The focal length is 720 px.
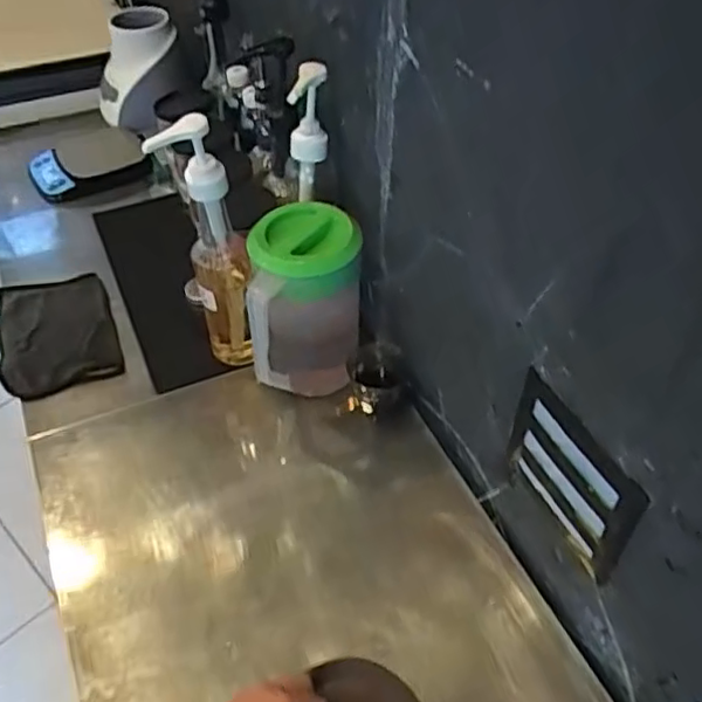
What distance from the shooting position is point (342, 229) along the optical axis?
0.81 meters

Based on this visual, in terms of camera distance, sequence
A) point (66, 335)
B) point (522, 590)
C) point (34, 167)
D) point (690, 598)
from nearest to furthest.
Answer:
point (690, 598), point (522, 590), point (66, 335), point (34, 167)

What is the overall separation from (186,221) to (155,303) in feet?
0.78

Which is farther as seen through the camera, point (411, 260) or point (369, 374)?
point (369, 374)

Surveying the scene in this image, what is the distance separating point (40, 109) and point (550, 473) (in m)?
1.34

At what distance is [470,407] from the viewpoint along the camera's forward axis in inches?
31.92

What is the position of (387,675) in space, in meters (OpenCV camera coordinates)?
(0.035, 0.311, 0.693)

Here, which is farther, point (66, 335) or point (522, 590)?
point (66, 335)

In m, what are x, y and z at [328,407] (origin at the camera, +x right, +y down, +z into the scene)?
(-0.029, 0.072, 0.918)

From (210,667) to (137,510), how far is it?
22.6 cm

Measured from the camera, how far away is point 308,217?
32.41 inches

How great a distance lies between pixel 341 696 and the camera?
2.197 ft

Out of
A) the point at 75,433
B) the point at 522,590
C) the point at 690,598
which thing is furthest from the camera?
the point at 75,433

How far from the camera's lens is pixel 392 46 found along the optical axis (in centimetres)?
67.4

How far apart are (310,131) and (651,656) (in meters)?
0.64

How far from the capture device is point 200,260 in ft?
2.81

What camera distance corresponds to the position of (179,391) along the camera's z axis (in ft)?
3.06

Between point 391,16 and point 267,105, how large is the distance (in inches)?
12.46

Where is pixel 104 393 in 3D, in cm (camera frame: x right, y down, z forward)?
(-32.2, 5.6, 94.6)

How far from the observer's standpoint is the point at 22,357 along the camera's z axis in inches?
37.75

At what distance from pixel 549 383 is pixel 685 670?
9.80 inches

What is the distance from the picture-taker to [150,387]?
0.95 meters

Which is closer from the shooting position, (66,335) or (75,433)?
(75,433)
